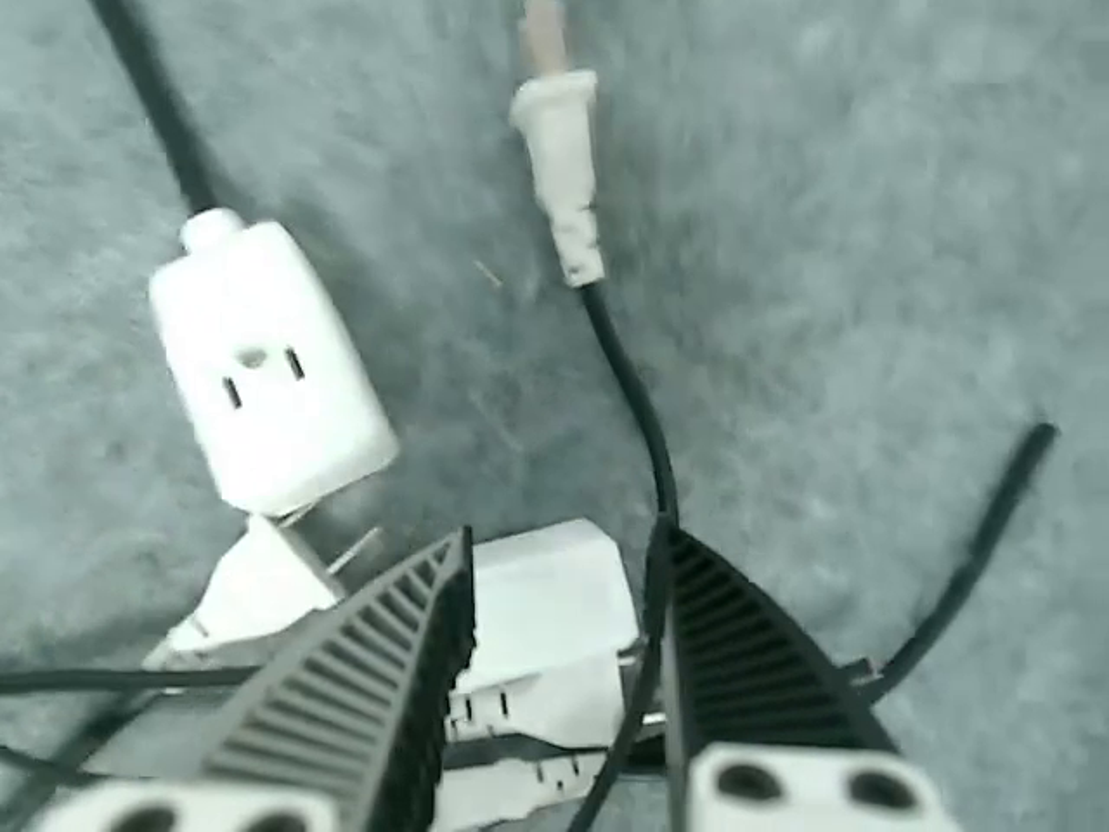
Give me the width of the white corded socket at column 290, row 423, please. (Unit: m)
0.033 m
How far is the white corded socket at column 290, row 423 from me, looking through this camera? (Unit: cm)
15.1 cm
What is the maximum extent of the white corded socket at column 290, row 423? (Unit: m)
0.065 m
